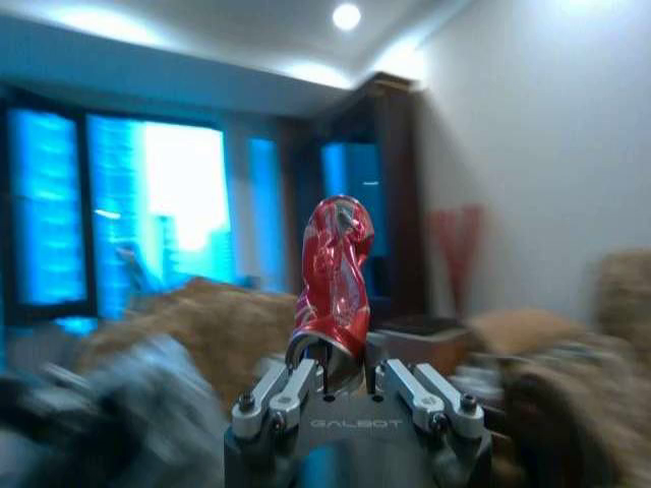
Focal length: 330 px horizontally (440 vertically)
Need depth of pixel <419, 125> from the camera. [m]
2.475
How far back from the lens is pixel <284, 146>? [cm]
340.1
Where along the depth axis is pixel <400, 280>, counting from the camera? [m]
2.348
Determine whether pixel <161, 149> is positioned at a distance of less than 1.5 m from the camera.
no
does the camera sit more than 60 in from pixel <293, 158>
yes
